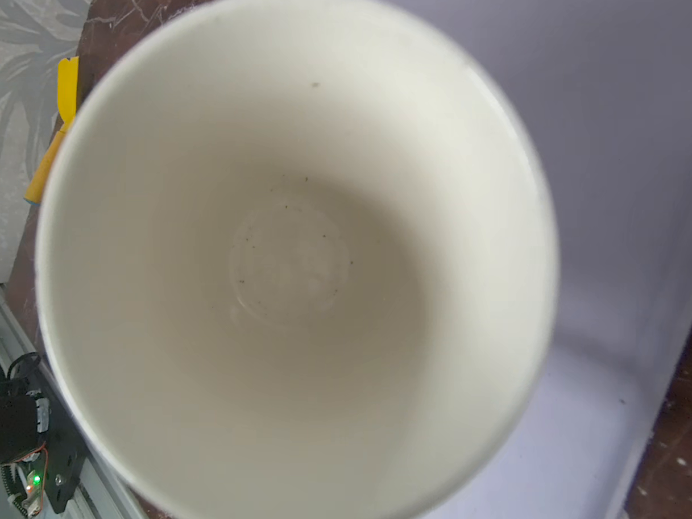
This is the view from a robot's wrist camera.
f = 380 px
**Question:** The spot at x=591, y=459 is less than 80 millimeters from camera, true?
a) Yes
b) No
**Answer:** b

**Question:** Work out whether the spot at x=251, y=510 or the spot at x=667, y=37 is the more distant one.
a) the spot at x=667, y=37
b) the spot at x=251, y=510
**Answer:** a

**Question:** Depth estimate for the spot at x=115, y=427, please.
a) 110 millimeters
b) 58 millimeters
c) 208 millimeters
d) 396 millimeters
**Answer:** b

**Question:** Not the pixel distance, the real one: how far is the spot at x=273, y=33 from the spot at x=591, y=459?
a) 191 millimeters
b) 419 millimeters
**Answer:** a

